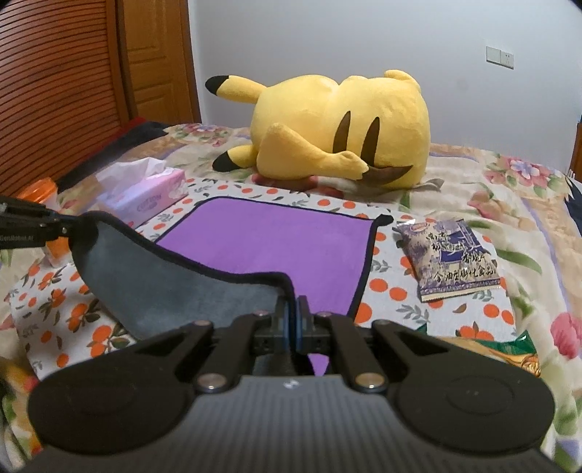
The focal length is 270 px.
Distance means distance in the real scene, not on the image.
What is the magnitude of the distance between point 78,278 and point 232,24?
1.809m

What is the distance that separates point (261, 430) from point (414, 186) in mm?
549

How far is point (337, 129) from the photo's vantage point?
477 millimetres

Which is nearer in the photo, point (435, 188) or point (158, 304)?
point (158, 304)

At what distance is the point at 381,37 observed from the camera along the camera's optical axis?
3.613ft

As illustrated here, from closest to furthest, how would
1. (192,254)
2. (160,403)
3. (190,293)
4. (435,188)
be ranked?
(160,403)
(190,293)
(192,254)
(435,188)

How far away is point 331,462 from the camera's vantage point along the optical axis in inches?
1.29

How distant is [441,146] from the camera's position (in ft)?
2.245

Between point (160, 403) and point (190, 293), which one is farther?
point (190, 293)

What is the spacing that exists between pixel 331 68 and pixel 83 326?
63.40 inches

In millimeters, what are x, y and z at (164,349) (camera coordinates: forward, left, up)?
(71, 39, -34)

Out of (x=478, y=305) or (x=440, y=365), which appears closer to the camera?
(x=440, y=365)

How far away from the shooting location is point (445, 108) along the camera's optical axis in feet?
3.882

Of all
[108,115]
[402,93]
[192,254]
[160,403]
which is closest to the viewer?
[160,403]

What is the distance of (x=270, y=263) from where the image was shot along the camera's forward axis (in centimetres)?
32.0

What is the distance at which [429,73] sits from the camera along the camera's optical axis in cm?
111.1

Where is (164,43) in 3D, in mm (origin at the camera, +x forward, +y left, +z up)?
(1294, 853, 1308)

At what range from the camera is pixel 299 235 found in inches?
14.38

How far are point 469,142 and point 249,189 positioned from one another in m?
1.378

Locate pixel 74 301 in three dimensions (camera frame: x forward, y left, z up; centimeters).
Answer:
(26.7, 29.3, -8.3)

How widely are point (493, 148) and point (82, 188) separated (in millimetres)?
1863

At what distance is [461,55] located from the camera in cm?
96.3

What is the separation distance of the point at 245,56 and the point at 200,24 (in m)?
0.502
